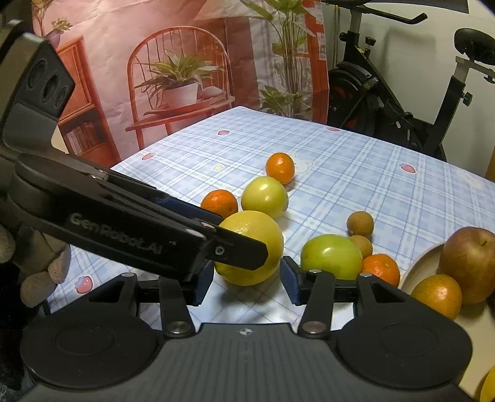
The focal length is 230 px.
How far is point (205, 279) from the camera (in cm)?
11.6
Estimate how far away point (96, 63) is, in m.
0.595
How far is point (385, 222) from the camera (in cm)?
21.3
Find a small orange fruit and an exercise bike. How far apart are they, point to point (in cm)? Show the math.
Small orange fruit: pixel (279, 166), depth ≈ 27.0 cm
Exercise bike: pixel (363, 105), depth ≈ 95.5 cm
Gap in the image plane ≈ 69.2 cm
Depth gap = 95.5 − 27.0 = 68.5 cm
Straight-line distance = √(gap in the image plane² + depth gap²) = √(69.2² + 68.5²) = 97.4 cm
